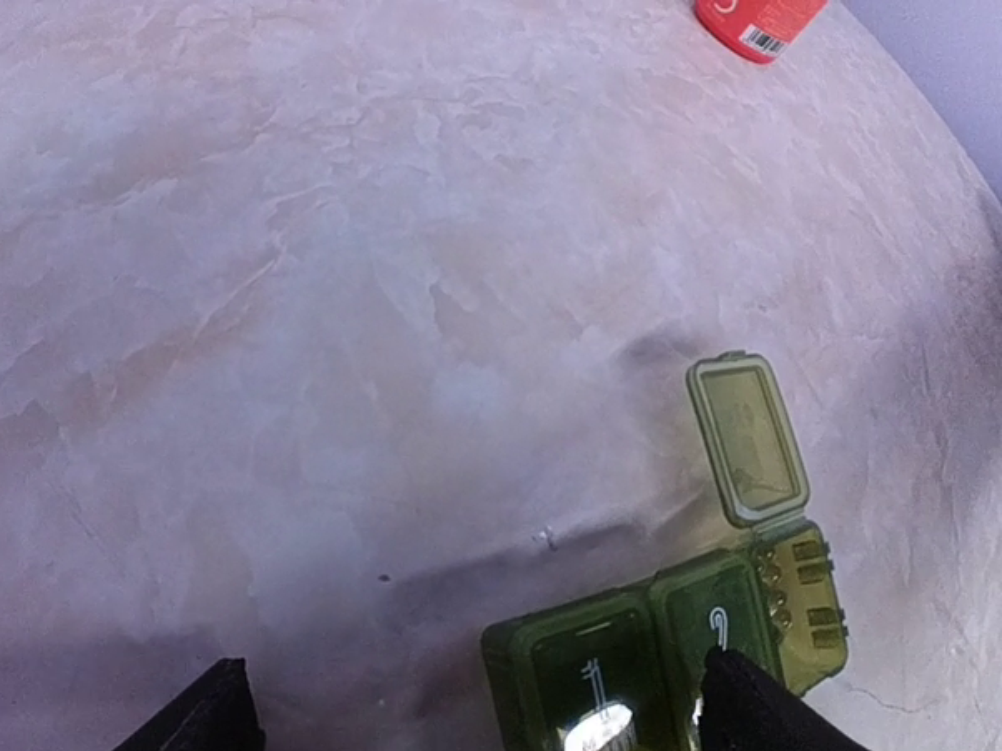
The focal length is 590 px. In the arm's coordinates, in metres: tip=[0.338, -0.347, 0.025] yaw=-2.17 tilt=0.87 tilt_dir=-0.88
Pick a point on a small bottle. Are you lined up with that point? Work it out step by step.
Small bottle: at (756, 29)
Going straight down, the gripper lands at: (451, 682)
Gap right in the image ≈ 0.145 m
Gap up in the image ≈ 0.258 m
Image right, in the arm's axes = (cos(yaw), sin(yaw)) = (cos(-2.17), sin(-2.17)) = (-0.564, -0.826)
Image up, in the arm's axes = (-sin(yaw), cos(yaw)) = (0.826, -0.564)
Move = gap right × image right + gap up × image up = 0.145 × (-0.564, -0.826) + 0.258 × (0.826, -0.564) = (0.131, -0.265) m
Target = tip + move = (0.338, -0.347) + (0.131, -0.265) = (0.469, -0.612) m
Length of the move = √(0.131² + (-0.265)²) = 0.296 m
Lined up (within 0.02 m)? 0.296 ≥ 0.02, so no
